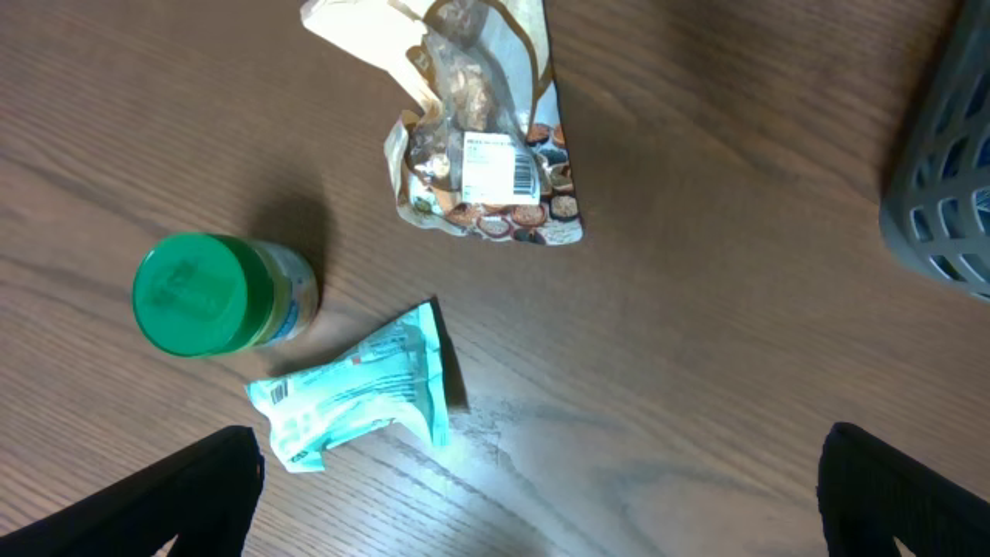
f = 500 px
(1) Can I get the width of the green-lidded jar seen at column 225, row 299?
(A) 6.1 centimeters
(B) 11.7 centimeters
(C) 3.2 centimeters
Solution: A
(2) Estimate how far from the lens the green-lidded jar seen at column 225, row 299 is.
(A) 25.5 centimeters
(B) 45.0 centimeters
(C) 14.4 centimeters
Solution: A
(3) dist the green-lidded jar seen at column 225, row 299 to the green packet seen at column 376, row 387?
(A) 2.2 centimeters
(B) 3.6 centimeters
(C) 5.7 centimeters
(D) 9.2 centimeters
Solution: D
